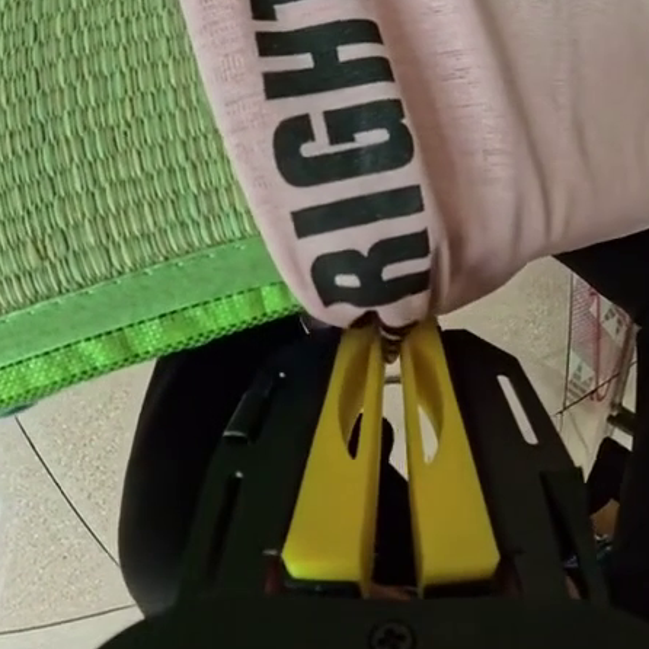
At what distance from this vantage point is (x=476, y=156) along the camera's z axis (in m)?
0.157

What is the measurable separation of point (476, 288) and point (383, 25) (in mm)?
126

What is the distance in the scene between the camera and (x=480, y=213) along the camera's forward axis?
16.6cm

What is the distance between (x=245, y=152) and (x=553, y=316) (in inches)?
48.87

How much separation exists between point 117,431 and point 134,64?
89.0cm

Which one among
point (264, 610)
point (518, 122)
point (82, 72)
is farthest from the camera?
point (518, 122)

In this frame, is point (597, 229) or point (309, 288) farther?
point (597, 229)

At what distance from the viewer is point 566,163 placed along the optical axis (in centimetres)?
17.9

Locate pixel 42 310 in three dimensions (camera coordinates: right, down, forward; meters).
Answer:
(-0.100, -0.005, 0.128)

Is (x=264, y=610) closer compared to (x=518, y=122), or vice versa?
(x=264, y=610)

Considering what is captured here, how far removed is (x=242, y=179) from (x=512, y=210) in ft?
0.393

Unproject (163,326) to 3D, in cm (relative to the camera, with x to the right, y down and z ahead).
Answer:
(-5.9, 0.1, 14.6)

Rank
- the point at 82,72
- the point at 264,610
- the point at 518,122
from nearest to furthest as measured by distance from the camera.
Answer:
the point at 264,610 → the point at 82,72 → the point at 518,122

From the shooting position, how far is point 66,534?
0.900m

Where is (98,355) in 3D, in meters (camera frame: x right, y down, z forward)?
(-0.084, 0.011, 0.140)

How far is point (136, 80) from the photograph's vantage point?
0.121m

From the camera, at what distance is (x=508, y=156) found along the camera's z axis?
159 mm

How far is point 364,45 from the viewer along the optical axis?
0.391ft

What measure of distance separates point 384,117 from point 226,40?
5.9 centimetres

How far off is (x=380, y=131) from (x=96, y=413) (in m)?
0.908

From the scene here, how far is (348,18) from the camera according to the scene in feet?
0.382

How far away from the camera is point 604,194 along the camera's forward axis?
0.197 m
